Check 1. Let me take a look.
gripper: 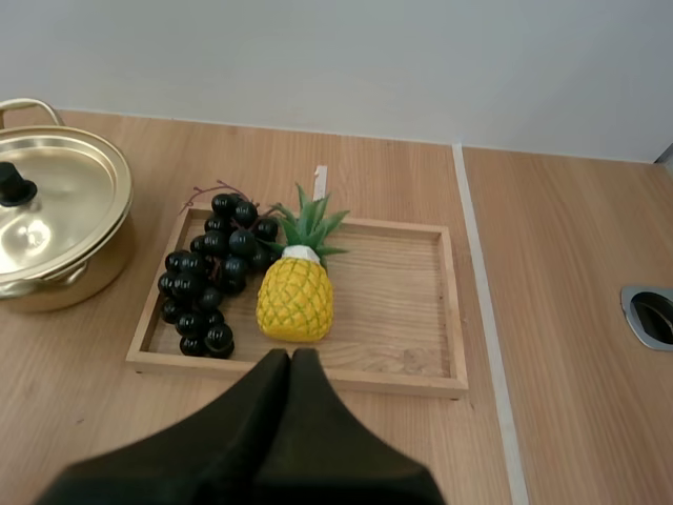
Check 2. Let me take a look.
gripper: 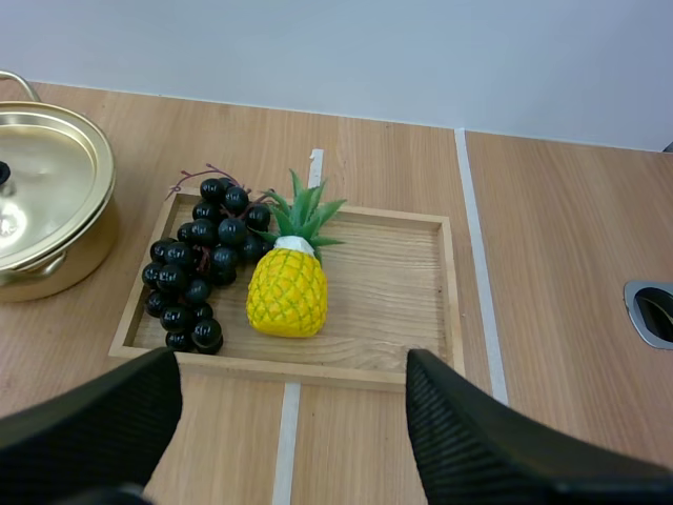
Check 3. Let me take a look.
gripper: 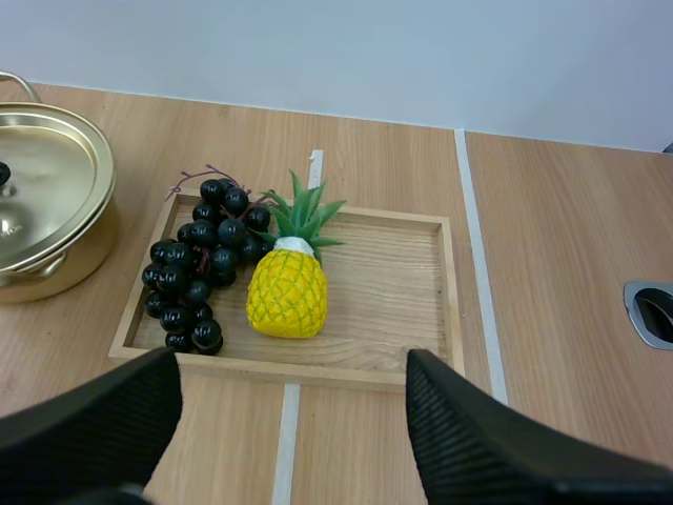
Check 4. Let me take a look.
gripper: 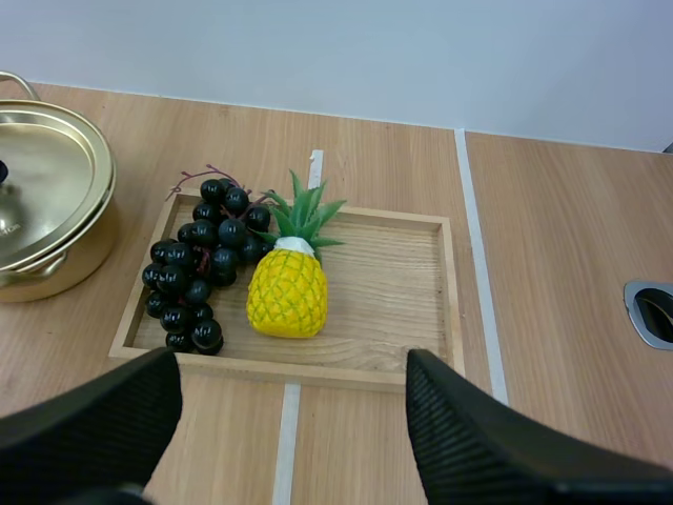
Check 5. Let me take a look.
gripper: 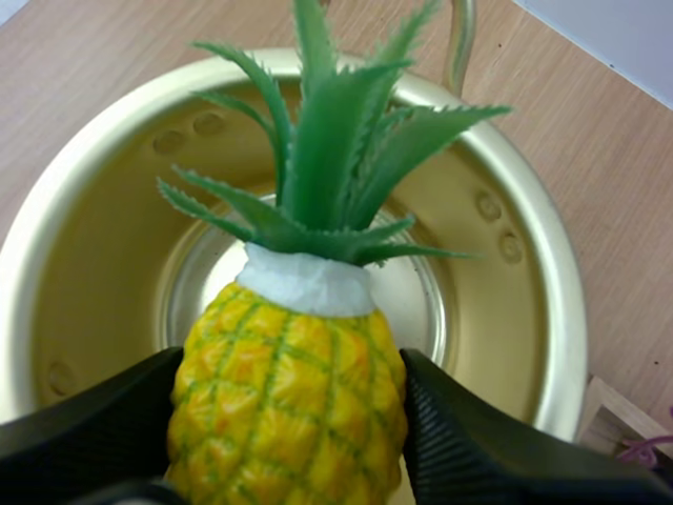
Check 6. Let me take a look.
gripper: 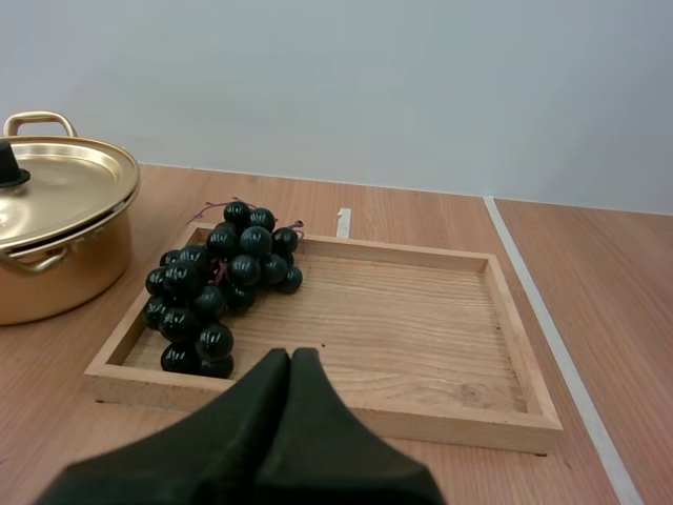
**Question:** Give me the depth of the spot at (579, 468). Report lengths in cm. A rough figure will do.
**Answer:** 22

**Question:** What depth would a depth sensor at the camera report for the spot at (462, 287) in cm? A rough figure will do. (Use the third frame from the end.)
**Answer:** 37

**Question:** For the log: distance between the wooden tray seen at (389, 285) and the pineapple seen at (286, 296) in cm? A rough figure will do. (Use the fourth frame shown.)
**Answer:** 11

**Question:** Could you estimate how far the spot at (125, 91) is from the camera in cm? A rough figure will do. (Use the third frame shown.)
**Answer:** 46

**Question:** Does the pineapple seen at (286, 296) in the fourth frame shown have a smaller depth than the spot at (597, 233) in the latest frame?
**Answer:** Yes

